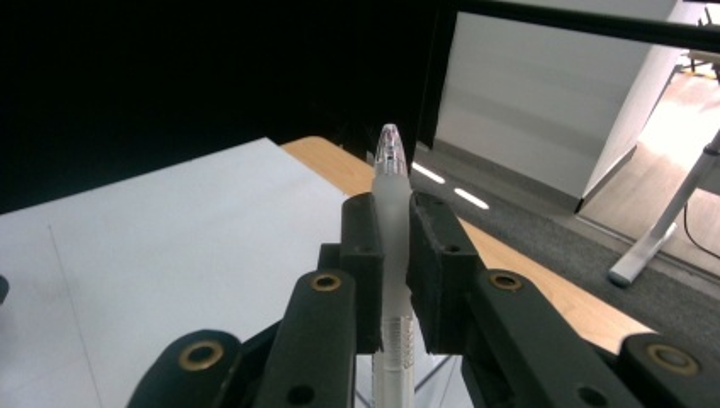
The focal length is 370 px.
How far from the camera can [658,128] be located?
2.325 metres

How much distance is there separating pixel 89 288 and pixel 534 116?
157.0cm

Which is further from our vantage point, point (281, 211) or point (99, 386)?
point (281, 211)

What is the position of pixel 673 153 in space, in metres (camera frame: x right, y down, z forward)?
(1.748, -0.274, 2.038)

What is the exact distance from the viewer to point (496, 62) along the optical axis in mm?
1516

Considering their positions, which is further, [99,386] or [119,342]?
[119,342]

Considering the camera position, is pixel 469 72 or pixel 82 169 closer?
pixel 82 169

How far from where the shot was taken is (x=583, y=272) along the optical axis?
4.161 ft

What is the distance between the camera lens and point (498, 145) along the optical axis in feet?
5.476

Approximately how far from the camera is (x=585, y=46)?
50.15 inches

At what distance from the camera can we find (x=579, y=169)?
1.458 m

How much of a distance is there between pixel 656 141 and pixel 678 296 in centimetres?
136.0

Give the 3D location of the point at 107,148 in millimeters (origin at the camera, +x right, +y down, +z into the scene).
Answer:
(-549, -119, 801)

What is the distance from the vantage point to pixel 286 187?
1.565 feet

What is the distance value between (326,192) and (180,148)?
0.635m

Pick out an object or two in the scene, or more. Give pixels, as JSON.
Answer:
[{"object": "pen", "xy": [391, 247]}]

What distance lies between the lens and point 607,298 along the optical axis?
117.9 cm

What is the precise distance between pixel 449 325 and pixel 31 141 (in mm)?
903
